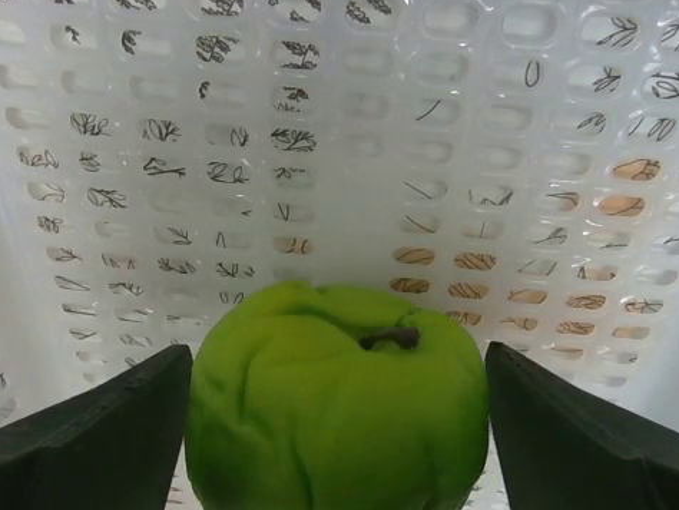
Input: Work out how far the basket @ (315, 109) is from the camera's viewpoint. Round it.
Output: around 13 centimeters
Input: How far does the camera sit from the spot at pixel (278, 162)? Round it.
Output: around 14 centimeters
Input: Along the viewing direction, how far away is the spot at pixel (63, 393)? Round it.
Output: around 18 centimeters
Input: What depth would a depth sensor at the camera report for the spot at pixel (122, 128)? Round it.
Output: around 13 centimeters
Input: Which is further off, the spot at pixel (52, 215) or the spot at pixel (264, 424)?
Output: the spot at pixel (52, 215)
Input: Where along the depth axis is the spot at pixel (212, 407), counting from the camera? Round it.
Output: around 12 centimeters
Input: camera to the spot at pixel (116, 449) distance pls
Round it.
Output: around 10 centimeters
